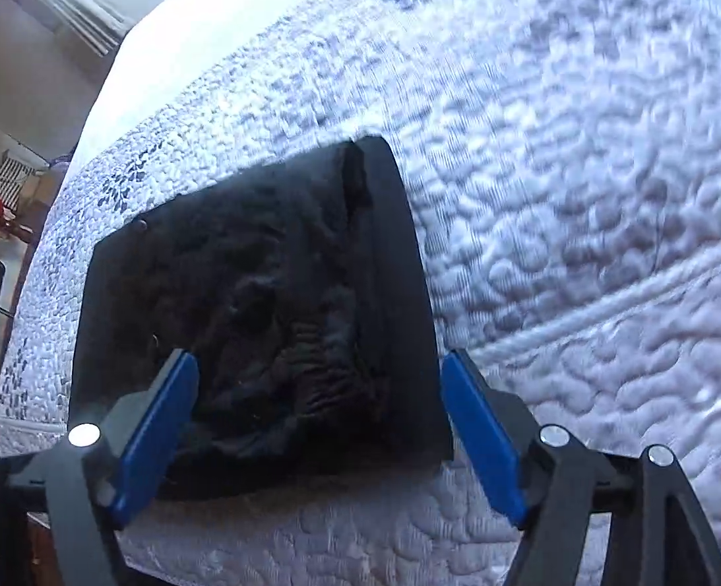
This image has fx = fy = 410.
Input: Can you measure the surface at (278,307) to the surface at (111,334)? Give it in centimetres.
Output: 16.6
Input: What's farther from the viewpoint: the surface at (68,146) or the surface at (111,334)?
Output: surface at (68,146)
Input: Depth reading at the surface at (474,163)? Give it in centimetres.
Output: 25.8
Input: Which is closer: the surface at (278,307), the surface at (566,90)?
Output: surface at (278,307)
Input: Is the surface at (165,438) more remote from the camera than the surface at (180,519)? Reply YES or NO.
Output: NO.
